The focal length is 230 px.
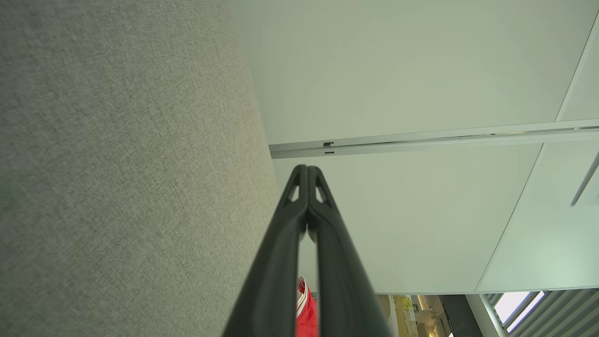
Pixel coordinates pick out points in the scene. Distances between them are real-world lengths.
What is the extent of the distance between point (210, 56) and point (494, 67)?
0.746 metres

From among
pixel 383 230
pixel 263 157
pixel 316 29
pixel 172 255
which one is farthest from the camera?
pixel 383 230

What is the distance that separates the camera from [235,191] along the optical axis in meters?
0.298

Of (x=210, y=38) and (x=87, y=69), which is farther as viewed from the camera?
(x=210, y=38)

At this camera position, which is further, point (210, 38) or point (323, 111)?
point (323, 111)

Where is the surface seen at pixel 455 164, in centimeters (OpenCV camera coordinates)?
(54.1, 0.0, 79.2)

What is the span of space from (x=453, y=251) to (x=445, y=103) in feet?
2.427

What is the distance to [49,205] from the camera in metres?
0.110

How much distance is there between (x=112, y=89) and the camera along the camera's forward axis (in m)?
0.143

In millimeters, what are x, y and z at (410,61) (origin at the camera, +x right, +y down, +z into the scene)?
(300, -279, 613)

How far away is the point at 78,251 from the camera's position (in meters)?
0.123

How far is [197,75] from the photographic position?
0.232 metres

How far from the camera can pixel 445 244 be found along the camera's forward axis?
1018 mm

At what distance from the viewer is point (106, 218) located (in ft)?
0.453

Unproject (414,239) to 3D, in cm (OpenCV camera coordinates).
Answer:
(51.3, 33.4, 102.3)

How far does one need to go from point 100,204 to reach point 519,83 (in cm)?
93.7

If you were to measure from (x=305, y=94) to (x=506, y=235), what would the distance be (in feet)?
3.368

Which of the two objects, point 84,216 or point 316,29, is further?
point 316,29

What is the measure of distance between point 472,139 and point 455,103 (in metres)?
0.153

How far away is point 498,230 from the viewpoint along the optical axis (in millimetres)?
939

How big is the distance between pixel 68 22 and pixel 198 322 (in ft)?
0.823

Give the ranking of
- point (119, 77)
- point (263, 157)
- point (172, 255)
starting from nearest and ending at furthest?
point (119, 77) → point (172, 255) → point (263, 157)

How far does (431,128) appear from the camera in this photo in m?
0.721
